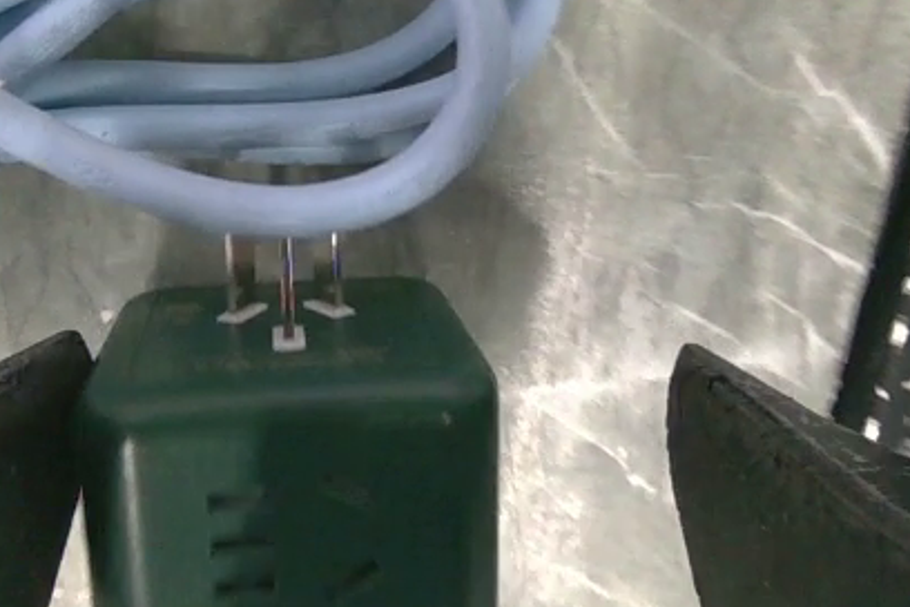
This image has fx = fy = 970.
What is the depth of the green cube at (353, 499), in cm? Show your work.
Real size ≈ 5.4 cm
Opposite edges: (85, 524), (498, 486)
Size in the image = √((498 − 85)² + (524 − 486)²) = 415 px
Distance from the camera = focal length × real size ÷ size in the image = 970 × 5.4 ÷ 415 = 12.6 cm
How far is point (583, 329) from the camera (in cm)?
18.9
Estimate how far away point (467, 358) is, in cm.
13.2
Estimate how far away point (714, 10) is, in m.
0.178
